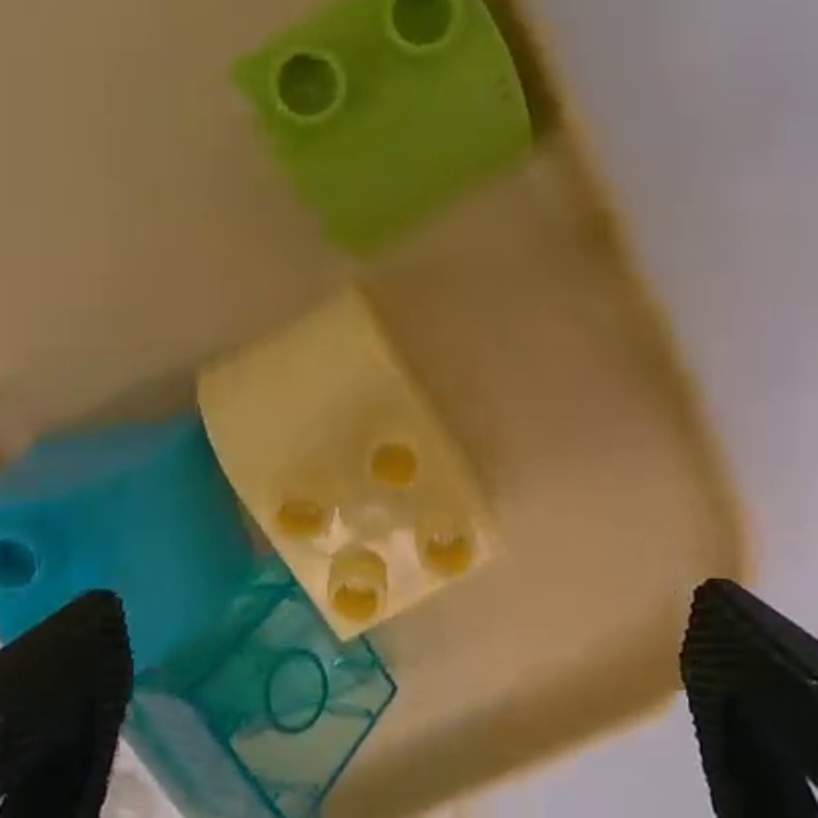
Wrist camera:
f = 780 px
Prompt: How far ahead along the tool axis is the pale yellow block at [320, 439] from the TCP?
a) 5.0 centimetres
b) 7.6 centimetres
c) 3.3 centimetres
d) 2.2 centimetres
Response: c

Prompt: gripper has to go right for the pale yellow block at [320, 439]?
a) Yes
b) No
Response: b

